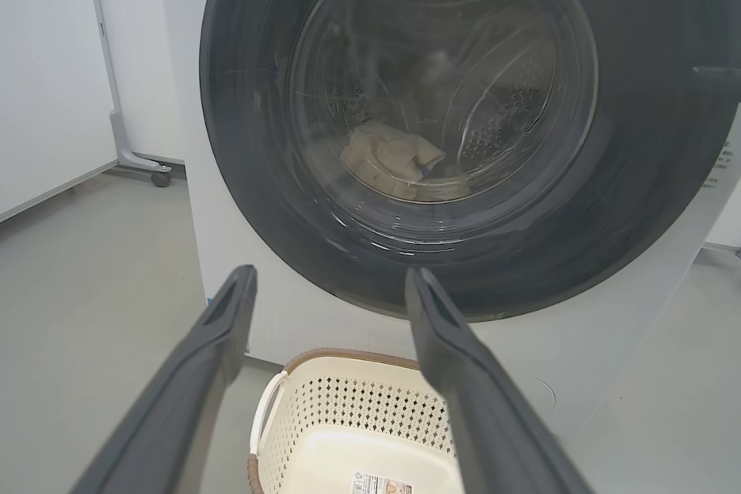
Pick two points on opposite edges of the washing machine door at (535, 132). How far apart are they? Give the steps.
Actual size ≈ 46.7 cm
Edges: (206, 132), (727, 132)
Size in the image = 727 − 206 = 521 px
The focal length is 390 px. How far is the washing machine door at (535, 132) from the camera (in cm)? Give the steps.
Distance from the camera = focal length × actual size / size in the image = 390 × 46.7 / 521 = 35.0 cm
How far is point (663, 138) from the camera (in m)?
0.316
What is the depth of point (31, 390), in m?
0.630
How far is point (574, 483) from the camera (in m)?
0.051
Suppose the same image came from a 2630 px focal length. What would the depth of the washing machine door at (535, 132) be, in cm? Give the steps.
Distance from the camera = focal length × actual size / size in the image = 2630 × 46.7 / 521 = 235.7 cm
